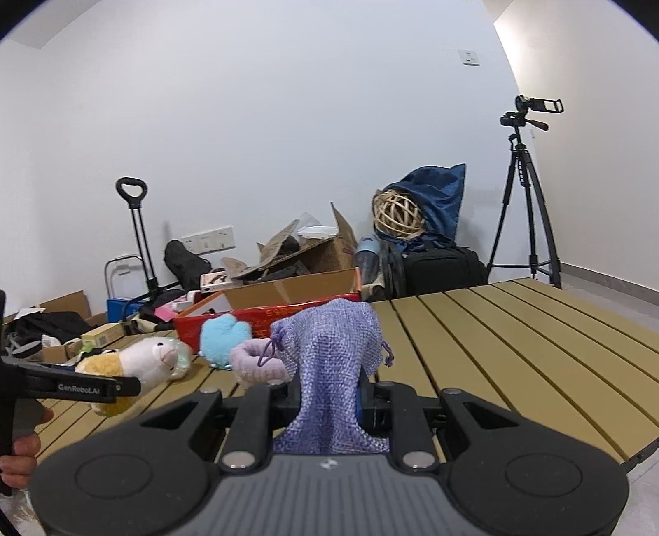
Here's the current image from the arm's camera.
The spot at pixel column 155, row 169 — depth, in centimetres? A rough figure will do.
Estimated at 116 centimetres.
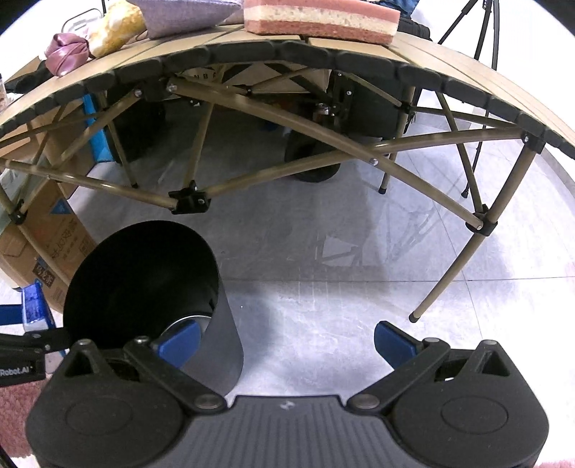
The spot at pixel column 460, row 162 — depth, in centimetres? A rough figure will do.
Estimated at 96 centimetres.
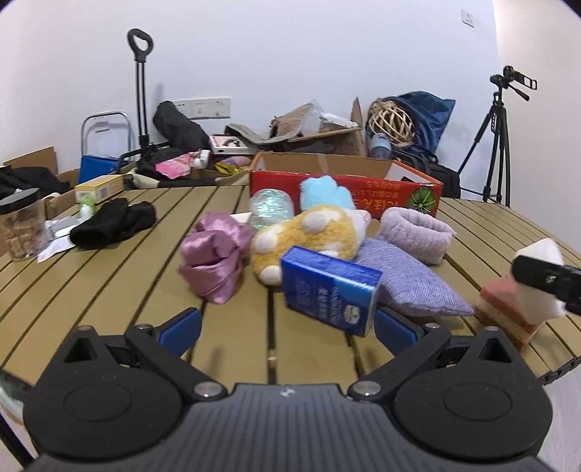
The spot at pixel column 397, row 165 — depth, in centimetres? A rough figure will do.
Estimated at 59 centimetres.
